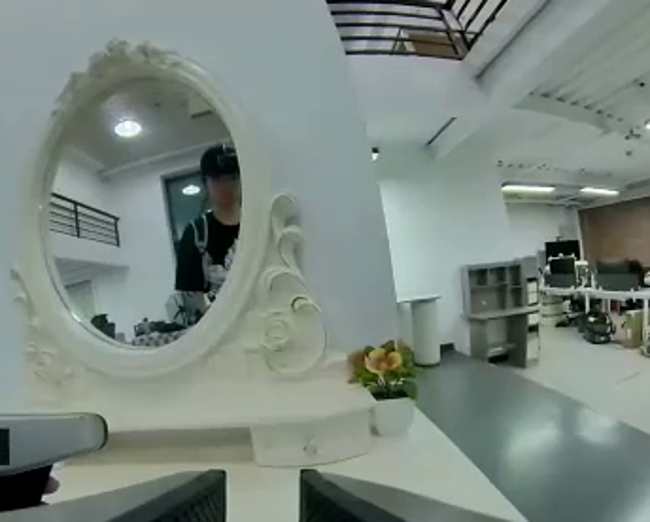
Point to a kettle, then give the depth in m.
No kettle in this image

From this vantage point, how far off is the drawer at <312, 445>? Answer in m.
0.333

